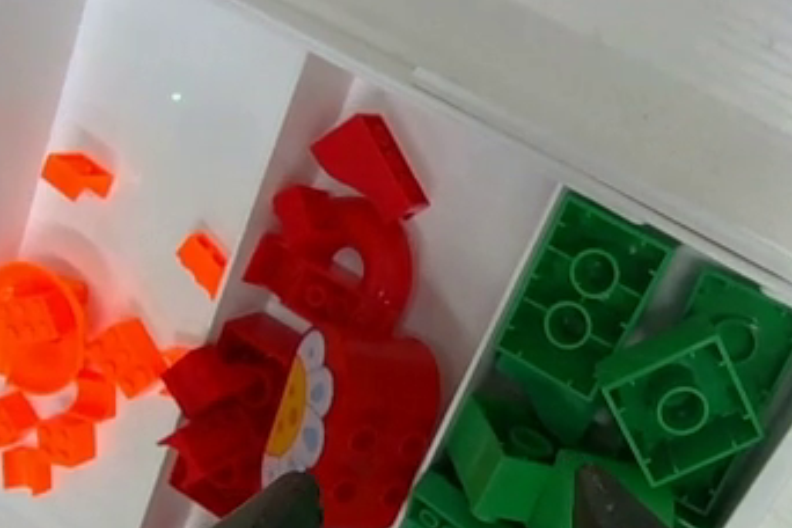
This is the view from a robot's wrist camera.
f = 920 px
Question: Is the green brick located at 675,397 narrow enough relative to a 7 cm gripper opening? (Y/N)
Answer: Y.

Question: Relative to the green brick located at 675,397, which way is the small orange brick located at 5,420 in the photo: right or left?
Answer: Left.

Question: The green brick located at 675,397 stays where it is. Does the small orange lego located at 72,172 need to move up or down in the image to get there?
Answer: Down.

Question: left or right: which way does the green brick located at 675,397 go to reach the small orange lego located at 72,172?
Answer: Left.

